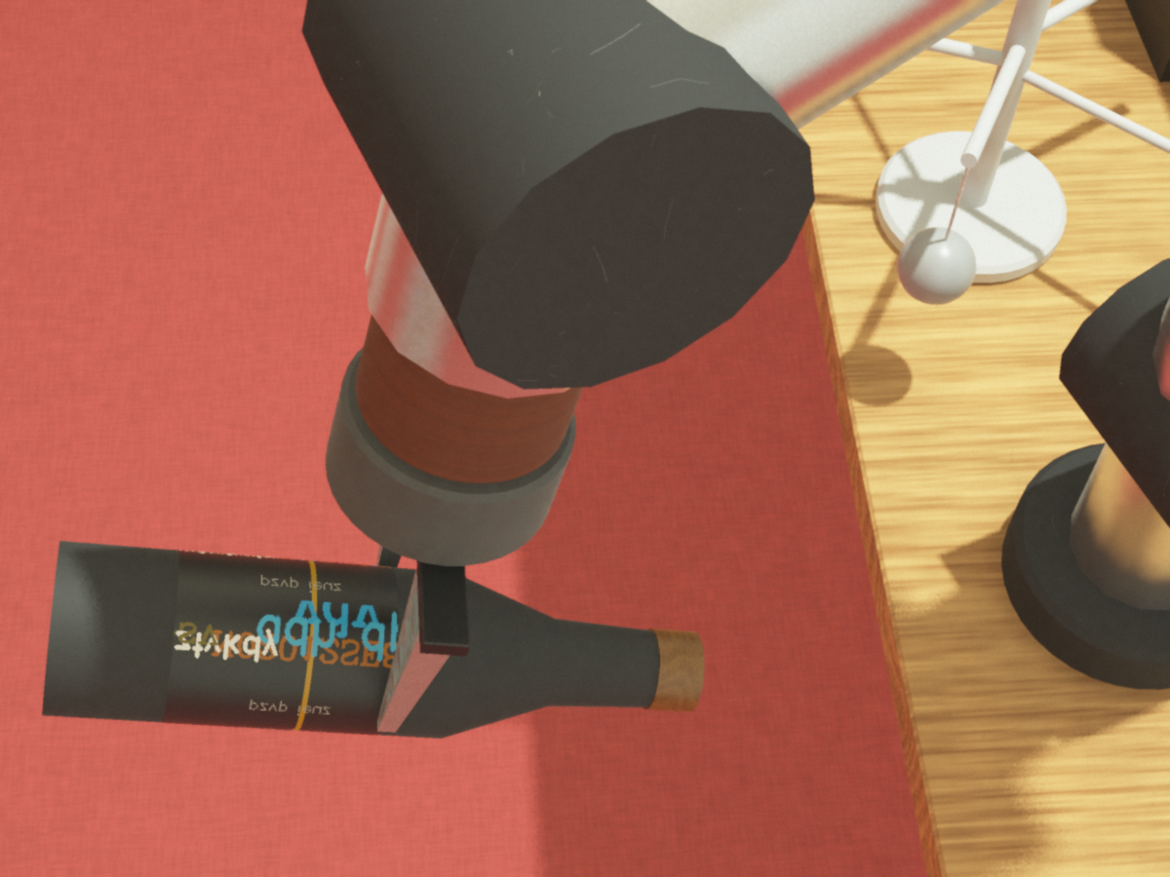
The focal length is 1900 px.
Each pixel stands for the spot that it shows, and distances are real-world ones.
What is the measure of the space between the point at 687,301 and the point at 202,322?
1.527 m

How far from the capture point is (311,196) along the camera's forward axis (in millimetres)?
2061

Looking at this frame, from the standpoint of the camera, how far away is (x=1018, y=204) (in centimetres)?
109.6

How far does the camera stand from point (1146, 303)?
0.825m

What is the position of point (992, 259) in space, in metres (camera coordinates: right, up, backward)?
(0.229, 0.101, -1.071)

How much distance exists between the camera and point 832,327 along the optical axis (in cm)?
106.2

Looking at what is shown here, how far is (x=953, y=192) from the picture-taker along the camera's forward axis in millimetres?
1099

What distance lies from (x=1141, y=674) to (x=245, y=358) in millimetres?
1203

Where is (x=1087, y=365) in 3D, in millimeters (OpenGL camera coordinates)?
(223, 32, -845)

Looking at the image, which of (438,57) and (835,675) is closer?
(438,57)

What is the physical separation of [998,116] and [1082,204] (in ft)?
0.376

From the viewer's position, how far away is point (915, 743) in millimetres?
918

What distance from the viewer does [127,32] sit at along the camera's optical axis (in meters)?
2.191

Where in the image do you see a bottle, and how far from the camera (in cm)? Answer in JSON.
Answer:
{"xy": [322, 648], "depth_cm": 64.5}

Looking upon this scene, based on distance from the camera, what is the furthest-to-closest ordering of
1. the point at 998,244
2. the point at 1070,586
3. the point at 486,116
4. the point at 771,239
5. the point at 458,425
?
the point at 998,244 > the point at 1070,586 > the point at 458,425 > the point at 771,239 > the point at 486,116

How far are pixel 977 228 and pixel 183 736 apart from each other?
928 mm

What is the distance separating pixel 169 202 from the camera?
204.9 cm

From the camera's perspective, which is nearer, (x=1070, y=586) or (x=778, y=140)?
(x=778, y=140)
